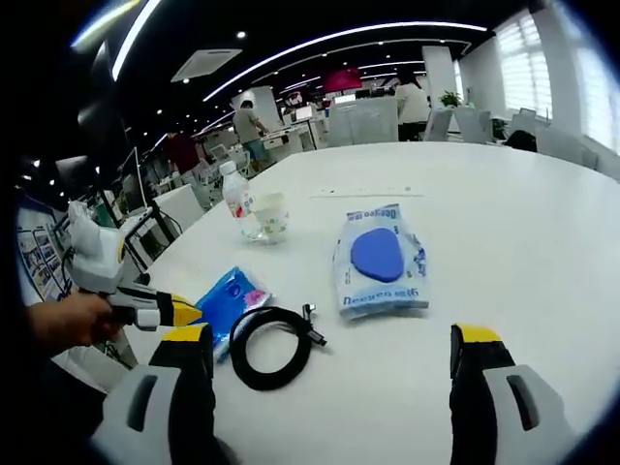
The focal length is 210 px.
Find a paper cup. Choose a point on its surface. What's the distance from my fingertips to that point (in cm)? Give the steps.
Where the fingertips would meet: pixel (341, 319), depth ≈ 12.8 cm
Paper cup: pixel (269, 210), depth ≈ 43.3 cm
Ahead = object depth - fingertip depth = 43.3 - 12.8 = 30.5 cm
Right of the fingertips ≈ -13.1 cm
Down from the fingertips ≈ -11.0 cm
Distance = sqrt(ahead^2 + right^2 + down^2) = sqrt(30.5^2 + (-13.1)^2 + (-11.0)^2) = 35.0 cm
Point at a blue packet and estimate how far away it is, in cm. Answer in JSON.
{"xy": [235, 294], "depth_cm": 30.5}
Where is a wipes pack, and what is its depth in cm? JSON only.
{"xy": [380, 259], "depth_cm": 32.8}
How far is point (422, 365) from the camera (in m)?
0.183
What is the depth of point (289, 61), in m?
3.713
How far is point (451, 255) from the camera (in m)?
0.316
